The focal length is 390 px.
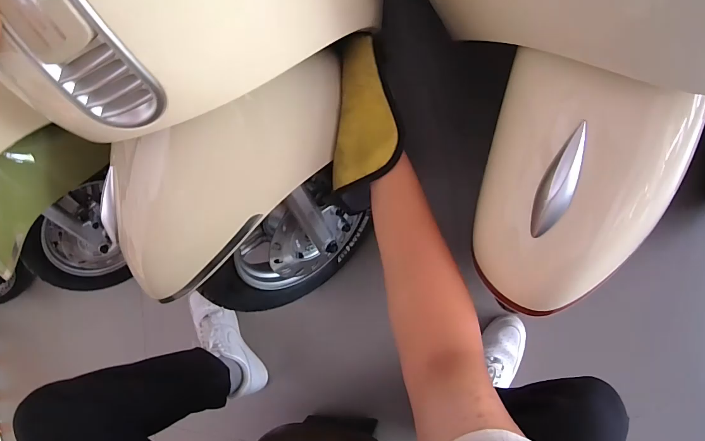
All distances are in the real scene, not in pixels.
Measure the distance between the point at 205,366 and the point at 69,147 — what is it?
19.24 inches

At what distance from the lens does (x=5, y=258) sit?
21.67 inches

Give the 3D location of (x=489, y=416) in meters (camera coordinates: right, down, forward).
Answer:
(0.123, 0.158, 0.281)

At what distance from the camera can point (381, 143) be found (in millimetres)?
399

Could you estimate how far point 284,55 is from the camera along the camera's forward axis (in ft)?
0.942

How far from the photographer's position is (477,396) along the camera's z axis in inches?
11.84

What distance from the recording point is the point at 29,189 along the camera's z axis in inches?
20.22

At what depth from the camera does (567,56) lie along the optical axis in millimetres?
310

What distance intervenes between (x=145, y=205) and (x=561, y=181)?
0.417m

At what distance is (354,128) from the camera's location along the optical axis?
406 millimetres

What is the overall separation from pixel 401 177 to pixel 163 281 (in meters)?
0.315

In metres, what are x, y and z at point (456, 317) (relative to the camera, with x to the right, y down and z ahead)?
(0.104, 0.091, 0.360)

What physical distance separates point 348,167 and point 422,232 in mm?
106

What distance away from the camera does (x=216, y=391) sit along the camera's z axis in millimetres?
679

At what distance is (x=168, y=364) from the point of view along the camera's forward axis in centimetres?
64.9

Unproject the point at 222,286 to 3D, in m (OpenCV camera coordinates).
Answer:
(-0.187, 0.098, 0.541)
